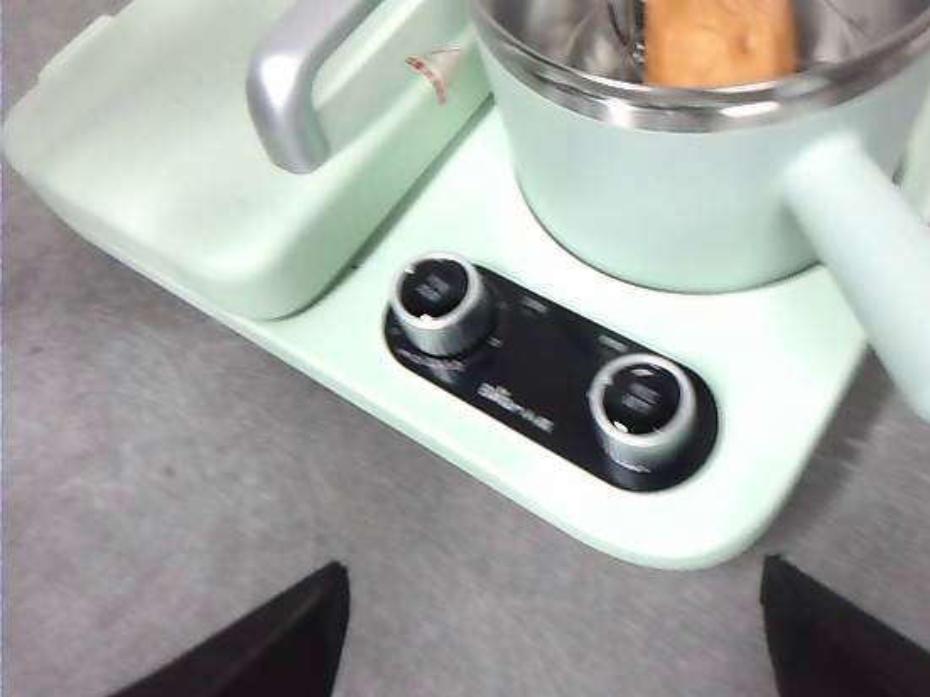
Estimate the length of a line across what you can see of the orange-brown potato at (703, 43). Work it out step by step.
Real span ≈ 4.6 cm
Edge pixels: (647, 43), (795, 43)
Span in pixels = 795 - 647 = 148 px
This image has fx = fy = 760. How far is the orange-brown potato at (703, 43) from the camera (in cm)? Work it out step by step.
Distance = focal length · real span / span in pixels = 760 · 4.6 / 148 = 23.6 cm
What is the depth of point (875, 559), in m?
0.286
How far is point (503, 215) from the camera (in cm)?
31.1
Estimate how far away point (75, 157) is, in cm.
30.9
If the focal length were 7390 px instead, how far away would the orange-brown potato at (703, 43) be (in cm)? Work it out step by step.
Distance = focal length · real span / span in pixels = 7390 · 4.6 / 148 = 229.7 cm
